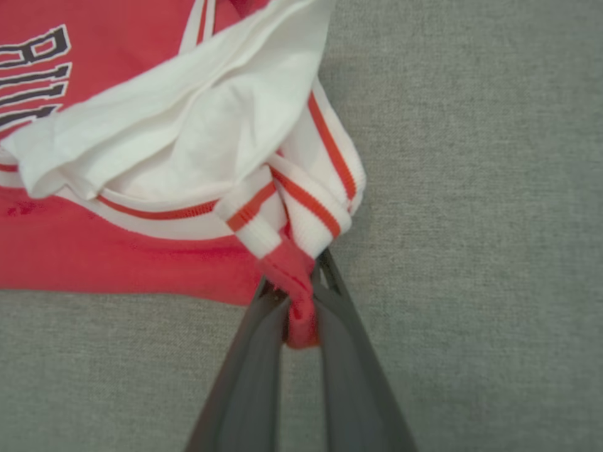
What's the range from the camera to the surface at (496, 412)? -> ~10.6cm
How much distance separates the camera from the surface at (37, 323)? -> ~12.8cm
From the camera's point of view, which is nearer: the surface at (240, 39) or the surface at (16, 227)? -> The surface at (240, 39)
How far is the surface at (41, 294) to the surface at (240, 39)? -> ~13.5cm
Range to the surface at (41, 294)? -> ~13.0cm
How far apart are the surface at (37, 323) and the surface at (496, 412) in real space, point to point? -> ~18.4cm
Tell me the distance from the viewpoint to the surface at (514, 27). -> ~13.6cm
